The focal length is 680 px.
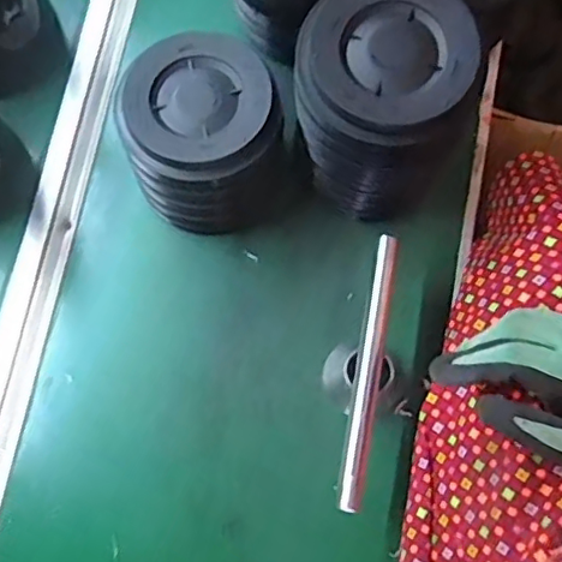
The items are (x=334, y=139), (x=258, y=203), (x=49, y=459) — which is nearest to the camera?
(x=334, y=139)

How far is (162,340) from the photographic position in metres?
0.56

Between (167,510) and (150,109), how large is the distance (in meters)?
0.31

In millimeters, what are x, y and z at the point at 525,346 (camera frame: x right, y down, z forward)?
(143, 39, 402)

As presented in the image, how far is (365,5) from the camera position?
0.46 metres

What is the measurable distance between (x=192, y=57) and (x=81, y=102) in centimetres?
15.5

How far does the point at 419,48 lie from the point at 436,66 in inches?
0.63

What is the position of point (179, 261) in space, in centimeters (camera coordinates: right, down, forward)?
(-8.7, -1.6, 58.3)

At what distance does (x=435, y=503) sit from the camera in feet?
1.57

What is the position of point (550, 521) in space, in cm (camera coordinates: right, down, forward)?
(16.5, 14.8, 41.4)

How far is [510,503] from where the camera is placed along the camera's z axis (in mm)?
433

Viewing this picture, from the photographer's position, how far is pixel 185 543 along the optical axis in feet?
1.72

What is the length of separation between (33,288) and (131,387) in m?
0.12

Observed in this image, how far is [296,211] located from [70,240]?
7.68 inches

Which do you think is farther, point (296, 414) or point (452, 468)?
point (296, 414)

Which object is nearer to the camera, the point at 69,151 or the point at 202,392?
the point at 202,392

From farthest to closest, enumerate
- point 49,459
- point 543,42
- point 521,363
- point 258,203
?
point 543,42 > point 258,203 > point 49,459 > point 521,363

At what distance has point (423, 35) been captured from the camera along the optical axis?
457 millimetres

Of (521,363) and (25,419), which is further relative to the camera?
(25,419)

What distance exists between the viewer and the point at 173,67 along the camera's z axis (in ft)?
1.70

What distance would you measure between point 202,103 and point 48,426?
11.02 inches

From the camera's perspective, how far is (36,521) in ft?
1.70

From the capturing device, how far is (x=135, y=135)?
496mm
